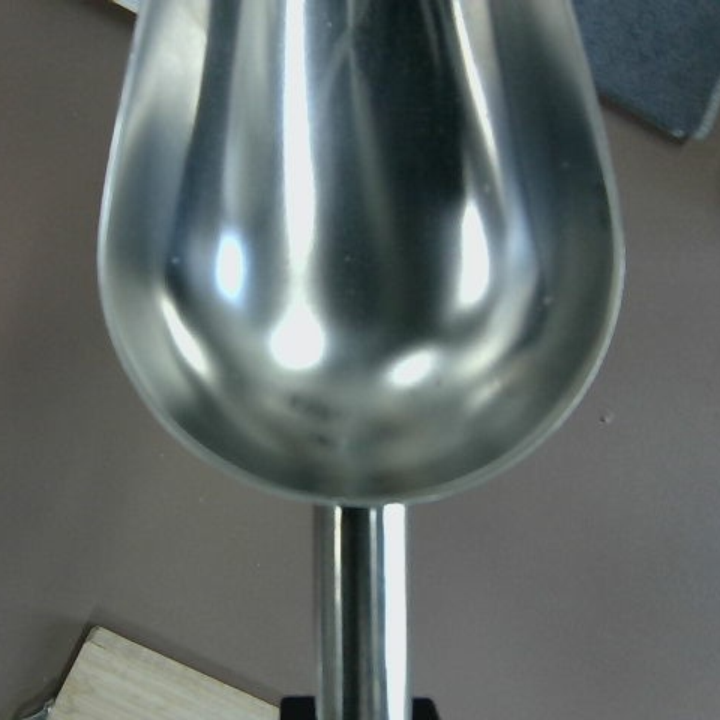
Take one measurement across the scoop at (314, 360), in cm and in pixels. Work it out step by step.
True size ≈ 9.8 cm
Edges: (122, 360), (600, 360)
Size in pixels = 600 - 122 = 478 px
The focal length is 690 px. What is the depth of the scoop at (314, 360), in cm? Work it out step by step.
Depth = focal length · true size / size in pixels = 690 · 9.8 / 478 = 14.1 cm
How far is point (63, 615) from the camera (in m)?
0.45
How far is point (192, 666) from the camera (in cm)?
45.6
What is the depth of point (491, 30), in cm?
14.6
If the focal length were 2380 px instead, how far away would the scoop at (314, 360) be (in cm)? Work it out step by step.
Depth = focal length · true size / size in pixels = 2380 · 9.8 / 478 = 48.8 cm
